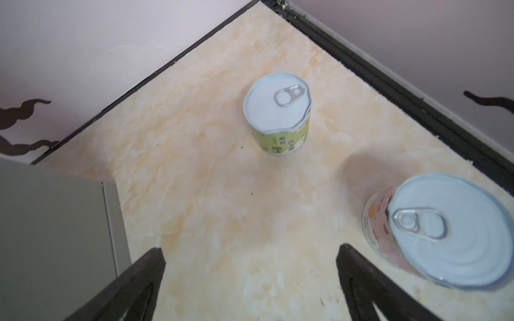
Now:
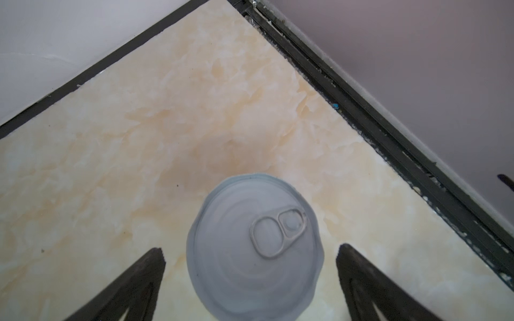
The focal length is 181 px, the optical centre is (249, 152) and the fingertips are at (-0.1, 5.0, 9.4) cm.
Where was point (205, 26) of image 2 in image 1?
[250, 21]
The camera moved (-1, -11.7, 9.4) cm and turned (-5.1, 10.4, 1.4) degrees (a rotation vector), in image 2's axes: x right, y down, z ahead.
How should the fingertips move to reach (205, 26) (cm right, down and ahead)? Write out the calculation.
In image 1: (250, 21)
Lens distortion: small, but non-square pixels can throw off triangulation
Estimated depth ≈ 22.2 cm
Right of the camera ≈ -5.4 cm
Down from the camera ≈ -14.5 cm
From the fingertips = (right, down, depth) - fingertips = (-5.4, -14.5, 22.2) - (-0.1, 5.0, 9.4) = (-5.3, -19.5, 12.8) cm
Would closing now pinch that exact spot? no
